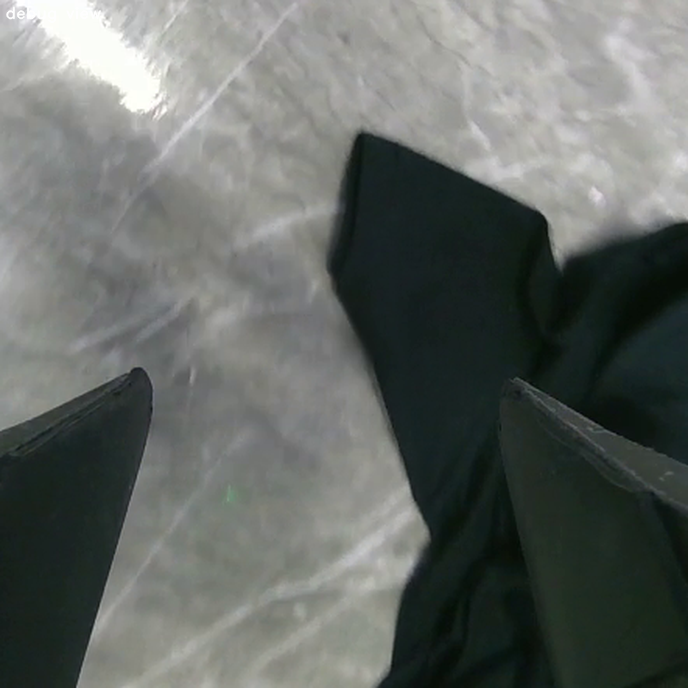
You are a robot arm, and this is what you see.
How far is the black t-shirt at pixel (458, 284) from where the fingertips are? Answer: 0.11 meters
